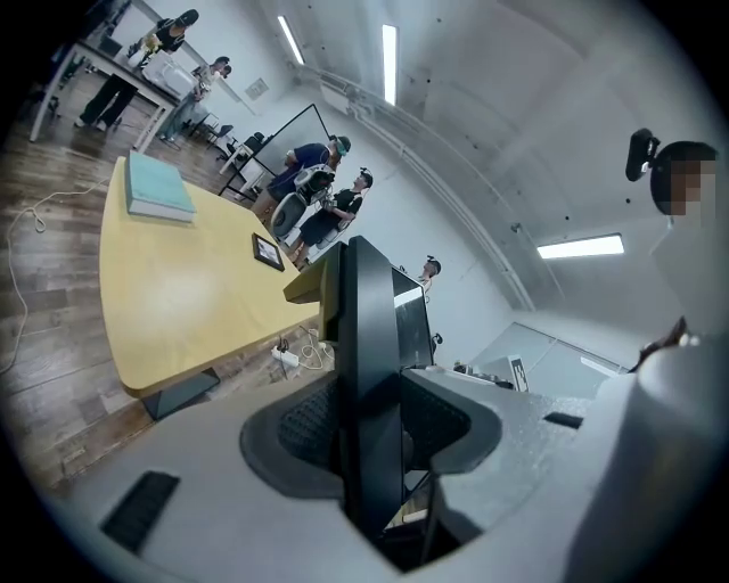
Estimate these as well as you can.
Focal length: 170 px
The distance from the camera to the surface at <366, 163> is 3.19 metres.
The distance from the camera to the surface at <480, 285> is 3.13 metres.
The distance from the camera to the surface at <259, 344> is 0.30 metres.
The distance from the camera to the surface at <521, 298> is 2.64 metres.
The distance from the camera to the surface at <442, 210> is 3.17 metres.
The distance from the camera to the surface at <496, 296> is 3.08 metres.
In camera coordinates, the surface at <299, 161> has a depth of 1.36 metres.
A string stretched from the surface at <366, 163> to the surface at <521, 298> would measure 4.17 metres.
